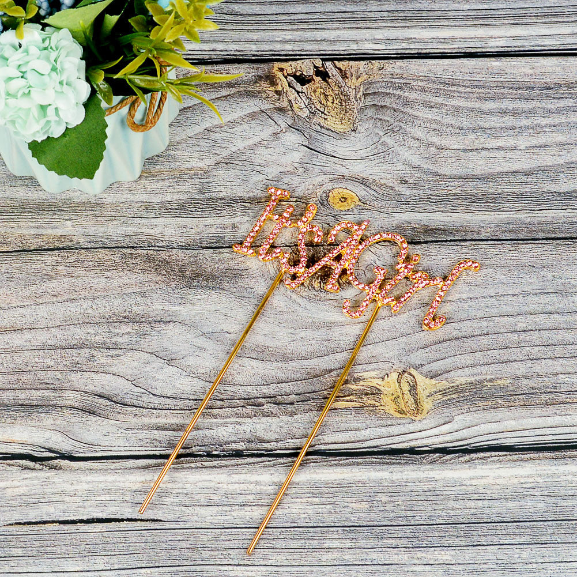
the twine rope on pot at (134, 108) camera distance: 0.345 m.
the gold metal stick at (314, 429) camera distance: 0.383 m.
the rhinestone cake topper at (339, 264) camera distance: 0.386 m.
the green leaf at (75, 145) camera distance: 0.325 m.
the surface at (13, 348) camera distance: 0.391 m.
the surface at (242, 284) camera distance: 0.396 m.
